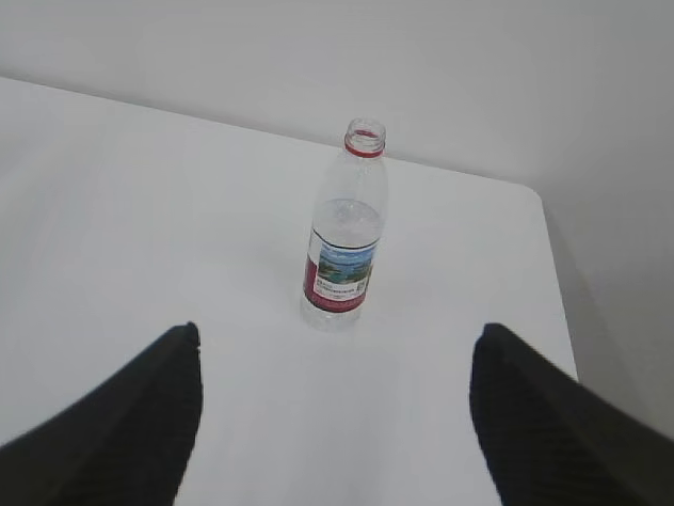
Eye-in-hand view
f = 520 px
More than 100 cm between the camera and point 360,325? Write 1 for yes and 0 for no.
0
